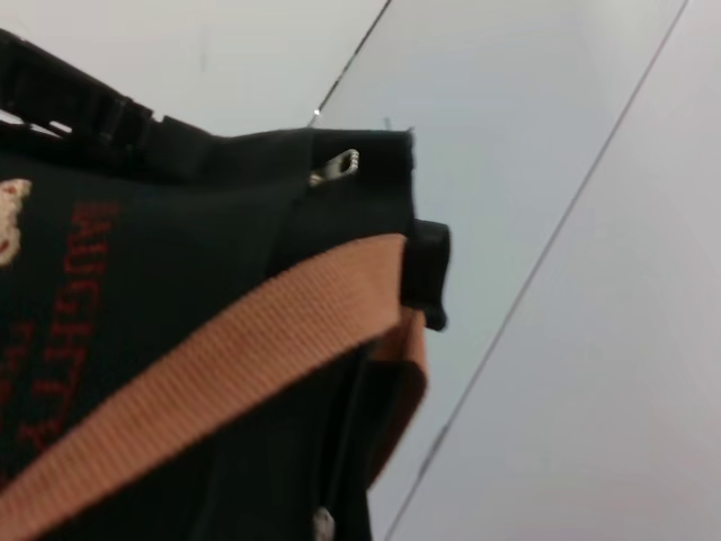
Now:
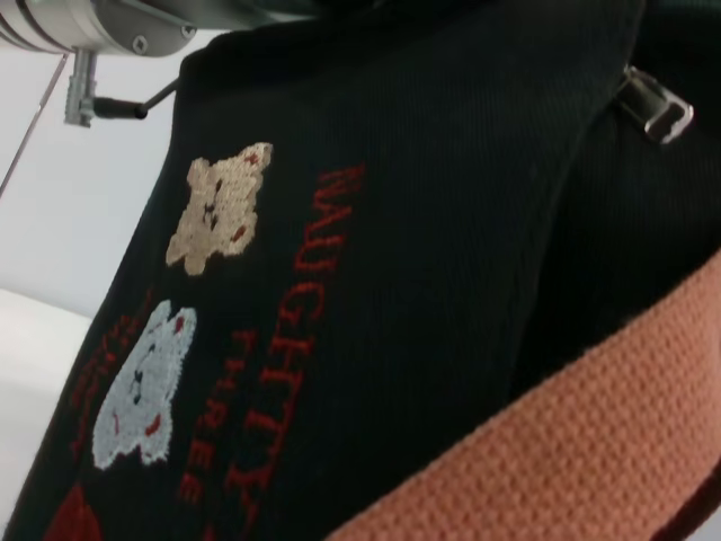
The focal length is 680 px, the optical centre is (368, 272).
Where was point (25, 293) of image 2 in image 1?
out of view
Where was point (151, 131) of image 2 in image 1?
out of view
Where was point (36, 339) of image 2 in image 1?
out of view
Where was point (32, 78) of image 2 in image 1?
out of view
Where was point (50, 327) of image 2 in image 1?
out of view
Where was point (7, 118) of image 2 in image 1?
out of view
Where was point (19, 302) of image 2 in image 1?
out of view
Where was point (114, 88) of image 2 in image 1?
out of view
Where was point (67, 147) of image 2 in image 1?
out of view
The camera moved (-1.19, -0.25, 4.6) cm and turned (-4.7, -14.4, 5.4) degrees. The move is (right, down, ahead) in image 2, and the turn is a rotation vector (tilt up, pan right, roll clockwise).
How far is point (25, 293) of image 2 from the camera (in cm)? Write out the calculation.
In image 1: out of view, so can't triangulate
Depth by eye ~ 64.6 cm
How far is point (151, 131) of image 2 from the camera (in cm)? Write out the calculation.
In image 1: out of view, so can't triangulate
Depth by eye ~ 65.5 cm
